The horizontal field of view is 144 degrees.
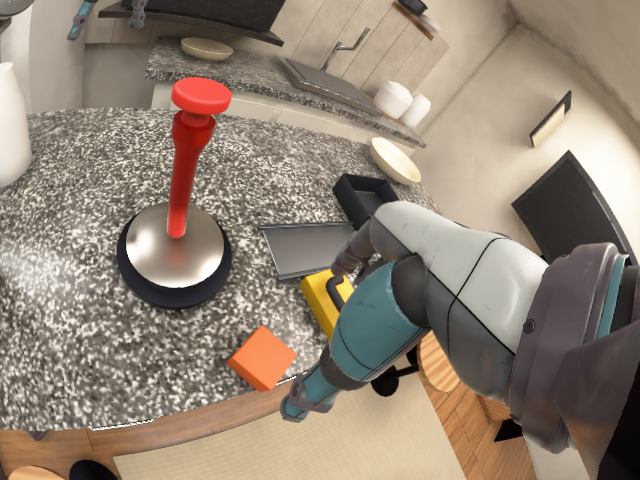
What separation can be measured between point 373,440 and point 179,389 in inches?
54.45

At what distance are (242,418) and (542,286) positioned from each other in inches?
50.05

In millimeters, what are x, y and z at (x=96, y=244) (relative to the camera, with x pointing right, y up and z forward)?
(-328, -7, 271)

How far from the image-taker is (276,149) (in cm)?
63.2

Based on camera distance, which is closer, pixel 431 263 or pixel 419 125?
pixel 431 263

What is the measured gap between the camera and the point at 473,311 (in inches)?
2.47

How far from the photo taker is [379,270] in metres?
0.104

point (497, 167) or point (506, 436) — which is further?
point (497, 167)

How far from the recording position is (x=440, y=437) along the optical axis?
128.4 cm

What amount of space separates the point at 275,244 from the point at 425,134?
115.22 inches

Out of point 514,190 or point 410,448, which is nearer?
point 410,448

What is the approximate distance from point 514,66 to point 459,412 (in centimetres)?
336.9

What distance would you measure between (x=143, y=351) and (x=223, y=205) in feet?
0.940

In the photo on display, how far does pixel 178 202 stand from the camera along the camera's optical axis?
0.245 meters

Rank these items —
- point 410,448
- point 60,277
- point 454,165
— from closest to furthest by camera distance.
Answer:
point 60,277 → point 410,448 → point 454,165

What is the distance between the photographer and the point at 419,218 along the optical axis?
0.359 ft

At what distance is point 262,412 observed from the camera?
0.996m

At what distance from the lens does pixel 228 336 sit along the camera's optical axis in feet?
1.027

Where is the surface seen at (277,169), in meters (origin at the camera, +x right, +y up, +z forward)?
(-0.101, 0.168, 0.582)

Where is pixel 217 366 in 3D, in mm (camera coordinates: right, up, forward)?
(-132, -163, 281)

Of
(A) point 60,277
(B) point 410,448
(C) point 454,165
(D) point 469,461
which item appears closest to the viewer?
(A) point 60,277

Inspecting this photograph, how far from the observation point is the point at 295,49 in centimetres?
127.5

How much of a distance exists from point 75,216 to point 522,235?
2913 mm
